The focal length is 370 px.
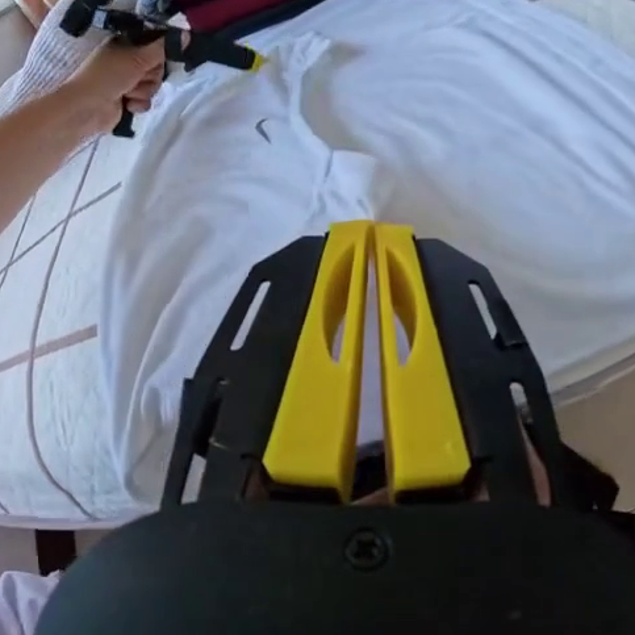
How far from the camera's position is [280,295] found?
0.311ft

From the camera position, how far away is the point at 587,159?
18.9 centimetres

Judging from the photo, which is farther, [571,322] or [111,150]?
[111,150]

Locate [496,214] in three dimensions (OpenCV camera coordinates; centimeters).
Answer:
(11.0, -6.3, 20.4)

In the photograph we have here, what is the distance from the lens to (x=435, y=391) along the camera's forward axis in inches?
2.83

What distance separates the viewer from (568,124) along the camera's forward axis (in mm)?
201

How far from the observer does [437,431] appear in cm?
6.6

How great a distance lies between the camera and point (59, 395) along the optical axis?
308 mm

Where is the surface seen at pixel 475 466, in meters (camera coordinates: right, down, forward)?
(0.028, 0.028, 0.062)

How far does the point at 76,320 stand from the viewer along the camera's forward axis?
33.0cm

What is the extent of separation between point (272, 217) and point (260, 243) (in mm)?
25

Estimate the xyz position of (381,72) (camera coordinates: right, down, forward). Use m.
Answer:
(0.056, -0.231, 0.299)

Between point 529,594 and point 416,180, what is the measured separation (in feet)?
0.777

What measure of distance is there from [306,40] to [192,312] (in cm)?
36.0

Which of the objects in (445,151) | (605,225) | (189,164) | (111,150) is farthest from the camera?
(111,150)

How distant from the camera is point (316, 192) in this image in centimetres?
25.4

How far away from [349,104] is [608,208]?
0.230m

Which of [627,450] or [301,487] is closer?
[301,487]

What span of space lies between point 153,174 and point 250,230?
0.197 meters

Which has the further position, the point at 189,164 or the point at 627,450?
the point at 627,450

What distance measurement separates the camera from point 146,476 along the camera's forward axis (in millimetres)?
237

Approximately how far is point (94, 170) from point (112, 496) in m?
0.451

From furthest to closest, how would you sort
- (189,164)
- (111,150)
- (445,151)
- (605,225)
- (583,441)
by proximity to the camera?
(583,441), (111,150), (189,164), (445,151), (605,225)
